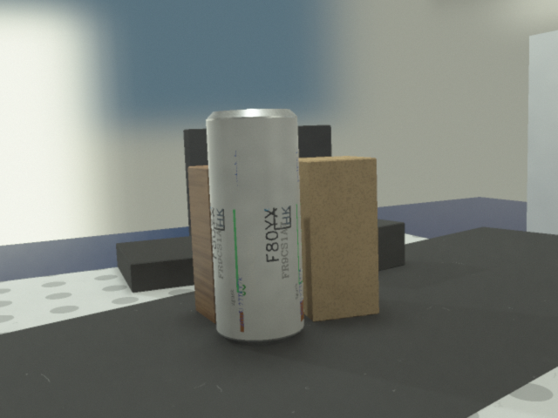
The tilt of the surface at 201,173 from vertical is 1°.
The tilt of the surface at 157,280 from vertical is 0°.
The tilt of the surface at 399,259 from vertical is 0°.
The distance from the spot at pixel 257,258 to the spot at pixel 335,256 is 7 centimetres.
